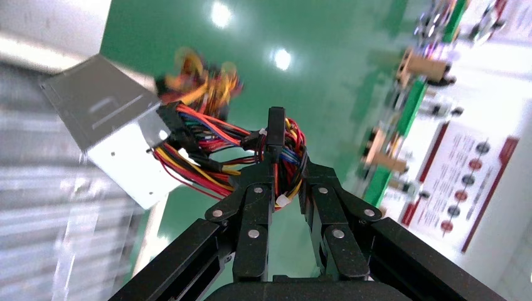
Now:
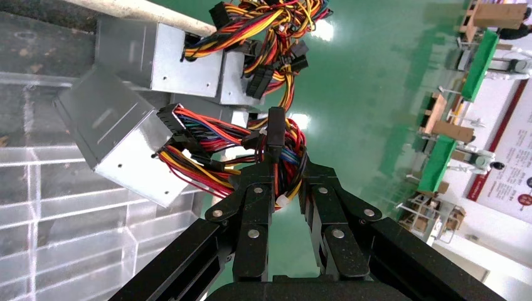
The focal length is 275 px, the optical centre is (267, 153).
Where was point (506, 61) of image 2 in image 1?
[432, 105]
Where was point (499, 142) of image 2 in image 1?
[426, 174]
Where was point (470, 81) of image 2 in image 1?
[404, 118]
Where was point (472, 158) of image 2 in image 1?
[405, 188]
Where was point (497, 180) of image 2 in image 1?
[425, 208]
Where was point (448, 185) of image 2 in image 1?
[386, 211]
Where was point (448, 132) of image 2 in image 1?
[386, 162]
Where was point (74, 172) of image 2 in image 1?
[23, 192]
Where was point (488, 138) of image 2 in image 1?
[418, 171]
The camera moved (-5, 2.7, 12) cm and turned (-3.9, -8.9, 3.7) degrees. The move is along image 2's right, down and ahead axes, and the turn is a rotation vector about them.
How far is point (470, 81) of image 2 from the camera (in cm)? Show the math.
In image 1: (404, 118)
Lens distortion: small
Corrected for the turn = (404, 118) rotated by (3.9, 8.9, -3.7) degrees = (461, 83)
Shift in x = 461 - 470 = -9 px, too small to triangulate
Estimated depth ≈ 386.2 cm
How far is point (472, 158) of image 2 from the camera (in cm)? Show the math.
In image 1: (405, 188)
Lens distortion: small
Corrected for the turn = (405, 188) rotated by (3.9, 8.9, -3.7) degrees = (464, 160)
Shift in x = 464 - 472 = -8 px, too small to triangulate
Estimated depth ≈ 387.5 cm
